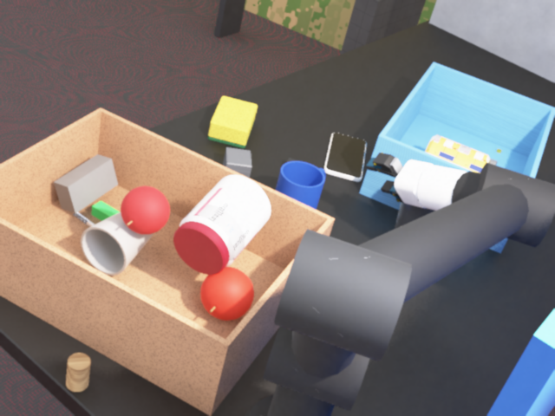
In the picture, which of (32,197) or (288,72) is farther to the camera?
(288,72)

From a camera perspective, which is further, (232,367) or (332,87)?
(332,87)

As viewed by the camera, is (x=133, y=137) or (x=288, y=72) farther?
(x=288, y=72)

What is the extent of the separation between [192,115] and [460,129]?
572mm

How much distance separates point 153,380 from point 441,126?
93.1cm

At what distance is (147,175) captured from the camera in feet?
3.874

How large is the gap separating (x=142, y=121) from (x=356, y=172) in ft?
5.962

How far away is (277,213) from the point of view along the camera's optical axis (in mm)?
1101

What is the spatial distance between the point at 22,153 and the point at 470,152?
77.2 cm

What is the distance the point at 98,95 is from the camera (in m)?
3.143

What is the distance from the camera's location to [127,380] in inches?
36.32

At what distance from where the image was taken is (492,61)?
6.475 feet

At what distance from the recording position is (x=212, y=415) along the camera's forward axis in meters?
0.907

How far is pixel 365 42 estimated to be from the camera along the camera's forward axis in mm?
2656

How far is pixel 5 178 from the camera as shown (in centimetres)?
101.9

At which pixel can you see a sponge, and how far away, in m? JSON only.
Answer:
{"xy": [232, 122], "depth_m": 1.382}

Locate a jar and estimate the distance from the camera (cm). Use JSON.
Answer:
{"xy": [222, 224], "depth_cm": 97.0}

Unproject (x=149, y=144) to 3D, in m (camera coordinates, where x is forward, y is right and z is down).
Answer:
(1.150, -0.191, -0.095)

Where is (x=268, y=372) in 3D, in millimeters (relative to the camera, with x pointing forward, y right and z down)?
(770, -9, 164)
